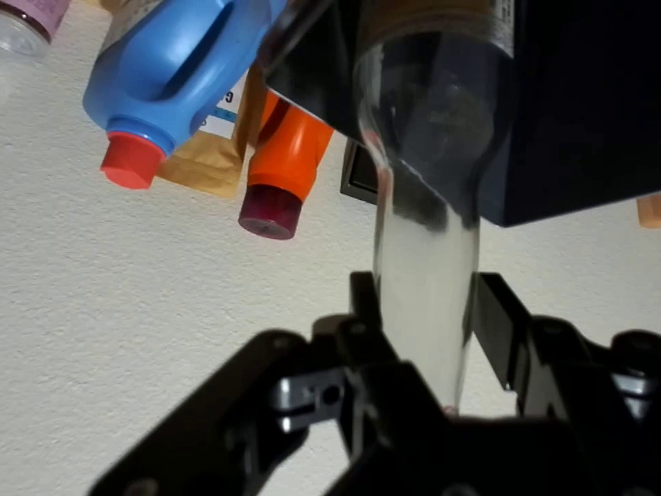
range the bottle at (437, 130) to the point at (110, 111):
427 mm
point-to-point distance the point at (133, 455)–the point at (197, 119):
463 mm
the point at (315, 394) to the point at (600, 282) straight line:
966 mm
the point at (318, 135) depth:
594 mm
foreground pick, the point at (197, 119) vs the bottle at (437, 130):
The bottle at (437, 130)
the point at (133, 455) depth estimate:
85 mm
distance from camera to the point at (600, 282):
941 mm
the point at (318, 135) distance from the point at (540, 279):
529 mm
